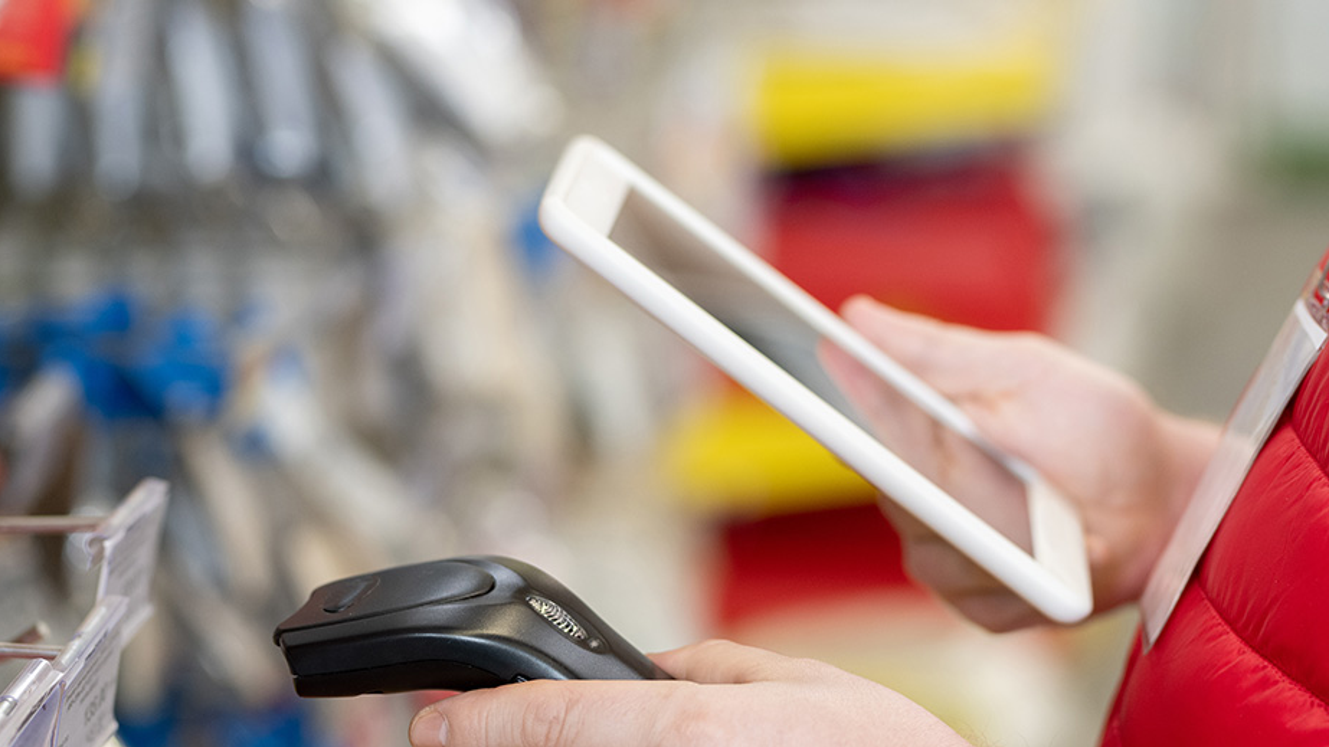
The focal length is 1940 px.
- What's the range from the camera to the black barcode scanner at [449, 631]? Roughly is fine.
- 0.49 m
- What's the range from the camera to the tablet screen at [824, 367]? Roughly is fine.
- 0.64 m
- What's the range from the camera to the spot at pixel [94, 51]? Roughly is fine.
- 0.88 m
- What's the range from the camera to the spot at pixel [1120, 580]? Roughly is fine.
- 0.68 m
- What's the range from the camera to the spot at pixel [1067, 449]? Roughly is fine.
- 0.68 m
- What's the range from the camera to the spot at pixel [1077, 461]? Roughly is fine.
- 0.68 m
